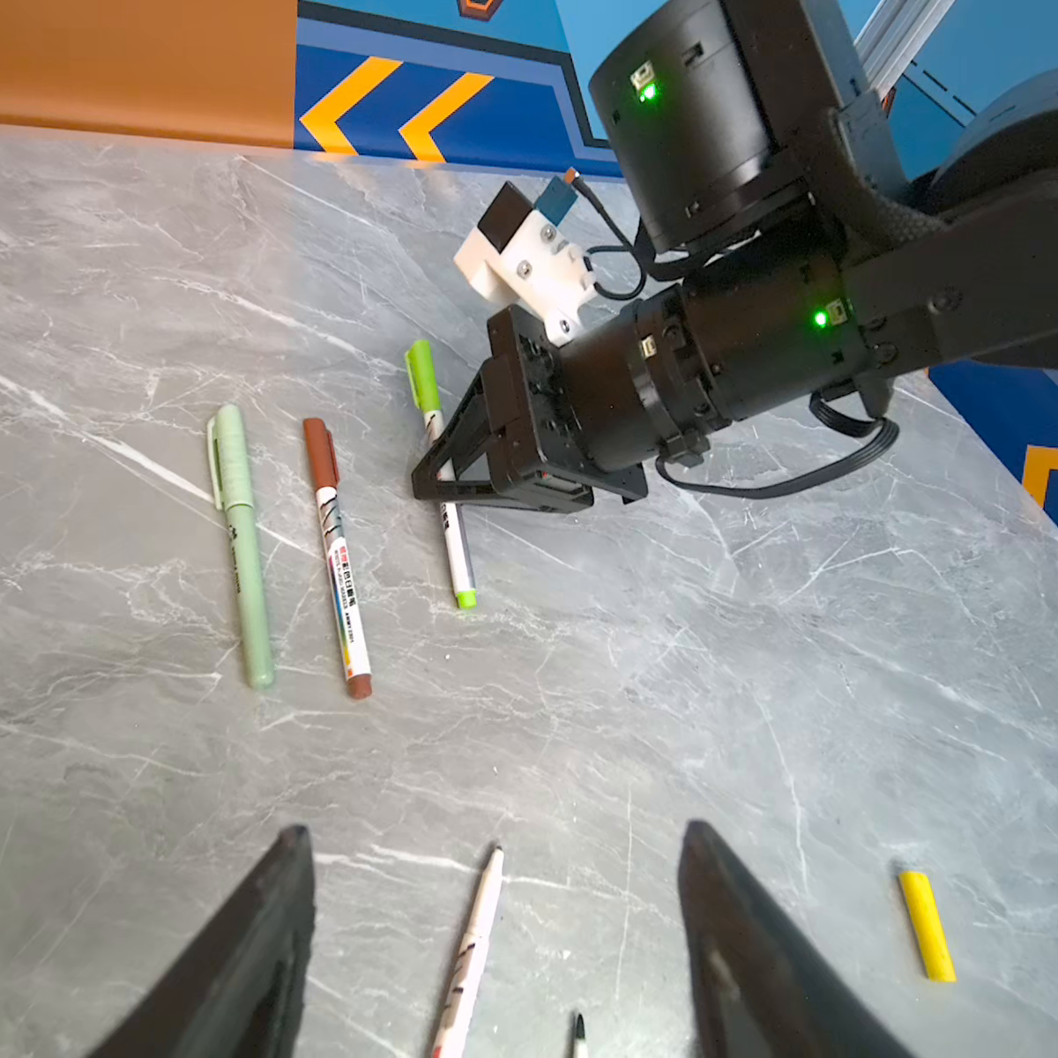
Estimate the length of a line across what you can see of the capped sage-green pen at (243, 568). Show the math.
Real size ~ 13.5 cm
Endpoints: (221, 408), (260, 690)
Size in the image = sqrt((260 - 221)**2 + (690 - 408)**2) = 285 px
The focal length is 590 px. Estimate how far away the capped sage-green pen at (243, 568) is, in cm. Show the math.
Distance = focal length * real size / size in the image = 590 * 13.5 / 285 = 27.9 cm
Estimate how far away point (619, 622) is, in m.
0.324
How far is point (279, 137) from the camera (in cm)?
47.0
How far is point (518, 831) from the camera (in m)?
0.254
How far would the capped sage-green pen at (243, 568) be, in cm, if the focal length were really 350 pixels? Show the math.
Distance = focal length * real size / size in the image = 350 * 13.5 / 285 = 16.6 cm
